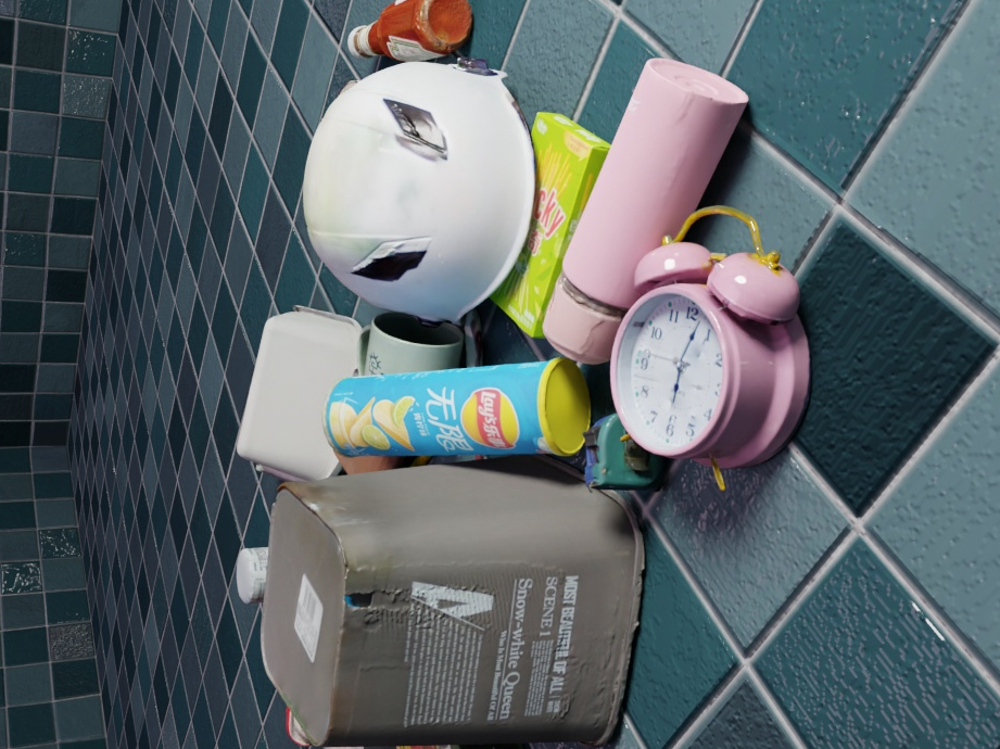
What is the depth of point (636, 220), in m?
0.624
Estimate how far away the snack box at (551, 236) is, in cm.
77.4
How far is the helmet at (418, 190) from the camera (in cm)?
84.7
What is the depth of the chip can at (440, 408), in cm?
77.8
